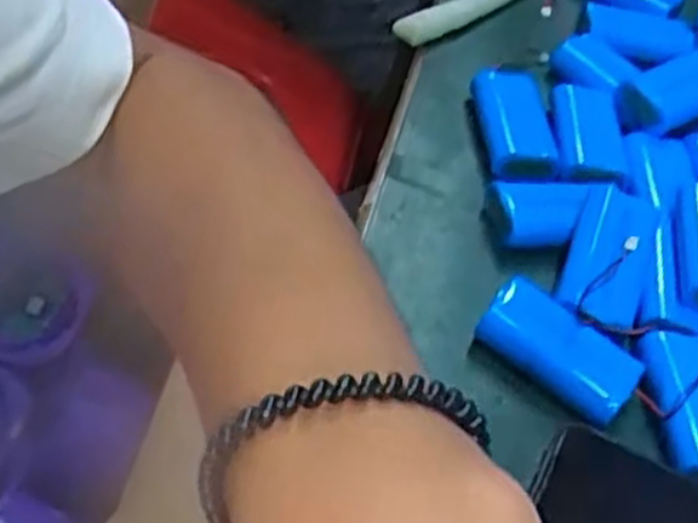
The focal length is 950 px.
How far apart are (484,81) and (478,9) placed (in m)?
0.078

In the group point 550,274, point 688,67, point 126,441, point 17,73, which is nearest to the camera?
point 17,73

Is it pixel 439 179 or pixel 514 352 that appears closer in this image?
pixel 514 352

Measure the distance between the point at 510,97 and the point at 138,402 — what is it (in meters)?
0.559

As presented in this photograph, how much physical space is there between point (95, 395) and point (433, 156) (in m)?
0.557

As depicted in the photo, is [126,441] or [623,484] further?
[126,441]

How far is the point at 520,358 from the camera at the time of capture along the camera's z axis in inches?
15.48

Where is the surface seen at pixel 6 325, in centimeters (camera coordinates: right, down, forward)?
(-33.1, 6.1, 90.7)

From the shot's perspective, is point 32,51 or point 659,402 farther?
point 659,402

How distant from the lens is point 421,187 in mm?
470

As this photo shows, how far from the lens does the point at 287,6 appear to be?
0.966 meters

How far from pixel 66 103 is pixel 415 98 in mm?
252

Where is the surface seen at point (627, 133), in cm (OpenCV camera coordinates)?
(14.7, -6.8, 50.8)

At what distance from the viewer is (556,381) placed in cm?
38.6

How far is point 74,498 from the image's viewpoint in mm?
857

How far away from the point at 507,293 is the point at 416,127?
0.123 meters

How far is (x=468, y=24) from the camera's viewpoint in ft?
1.828

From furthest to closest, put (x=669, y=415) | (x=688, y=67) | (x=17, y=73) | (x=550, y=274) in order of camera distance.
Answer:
1. (x=688, y=67)
2. (x=550, y=274)
3. (x=669, y=415)
4. (x=17, y=73)

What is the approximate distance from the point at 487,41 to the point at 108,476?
21.77 inches

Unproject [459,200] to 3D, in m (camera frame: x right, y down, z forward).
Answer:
(0.054, -0.030, 0.463)

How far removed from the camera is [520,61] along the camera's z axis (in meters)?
0.552

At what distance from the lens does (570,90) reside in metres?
0.517

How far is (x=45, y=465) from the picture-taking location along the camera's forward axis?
2.836 feet
